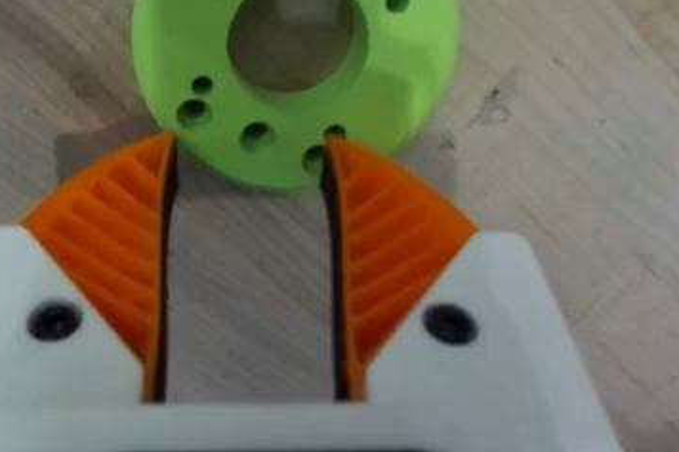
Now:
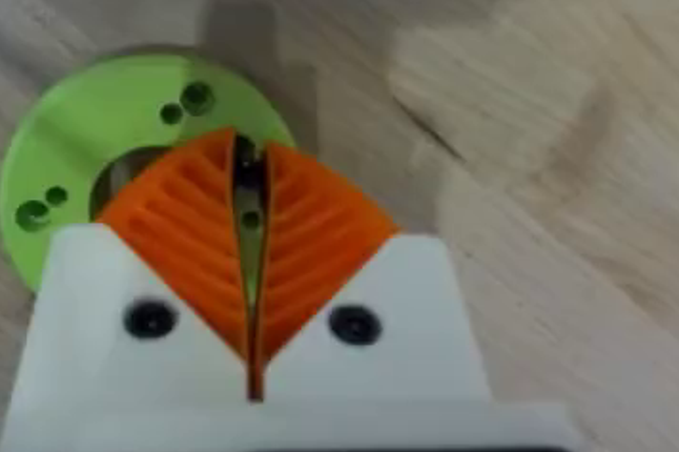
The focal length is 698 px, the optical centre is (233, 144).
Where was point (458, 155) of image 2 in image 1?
out of view
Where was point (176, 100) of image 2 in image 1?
moved
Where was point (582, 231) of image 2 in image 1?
out of view
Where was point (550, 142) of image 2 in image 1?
out of view
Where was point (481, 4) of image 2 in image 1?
out of view
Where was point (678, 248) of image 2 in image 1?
out of view
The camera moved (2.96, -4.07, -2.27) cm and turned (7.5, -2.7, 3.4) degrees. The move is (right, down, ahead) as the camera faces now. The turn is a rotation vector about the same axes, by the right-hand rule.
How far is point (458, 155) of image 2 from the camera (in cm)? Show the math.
In image 1: out of view, so can't triangulate
Depth by eye ≈ 22.5 cm
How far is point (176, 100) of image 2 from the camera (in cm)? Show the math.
In image 1: it moved, so can't triangulate
Depth by eye ≈ 18.9 cm
